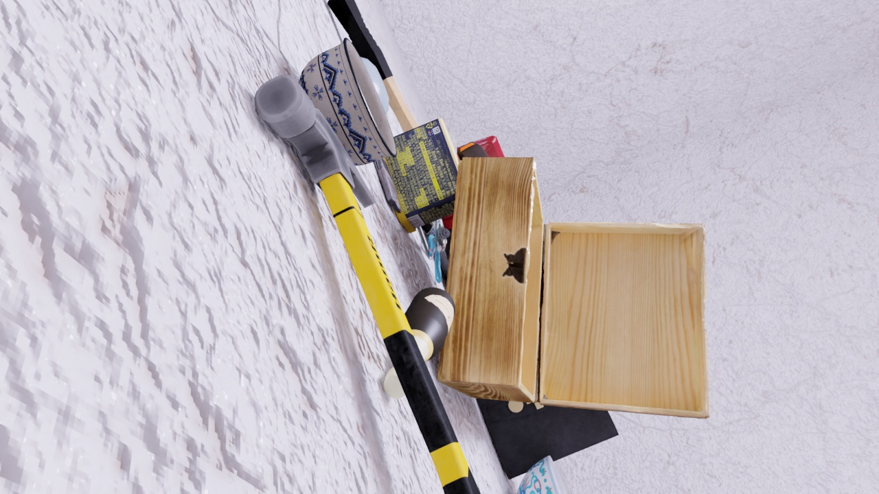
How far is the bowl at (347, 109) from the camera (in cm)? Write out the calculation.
Edge pixels: (320, 53), (388, 157)
Actual size across the view: about 11.5 cm
Size in pixels = sqrt((388 - 320)^2 + (157 - 53)^2) = 124 px
Focal length: about 630 px
Distance from the camera = focal length * actual size / size in pixels = 630 * 11.5 / 124 = 58.4 cm
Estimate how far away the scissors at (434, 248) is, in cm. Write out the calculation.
Edge pixels: (432, 223), (438, 283)
Actual size across the view: about 9.2 cm
Size in pixels = sqrt((438 - 432)^2 + (283 - 223)^2) = 60 px
Distance from the camera = focal length * actual size / size in pixels = 630 * 9.2 / 60 = 96.6 cm
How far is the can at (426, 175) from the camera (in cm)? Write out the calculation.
Edge pixels: (421, 125), (421, 226)
Actual size across the view: about 14.6 cm
Size in pixels = 226 - 125 = 101 px
Distance from the camera = focal length * actual size / size in pixels = 630 * 14.6 / 101 = 91.1 cm
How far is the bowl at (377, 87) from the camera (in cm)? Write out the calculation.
Edge pixels: (365, 57), (389, 109)
Actual size across the view: about 8.6 cm
Size in pixels = sqrt((389 - 365)^2 + (109 - 57)^2) = 57 px
Distance from the camera = focal length * actual size / size in pixels = 630 * 8.6 / 57 = 95.1 cm
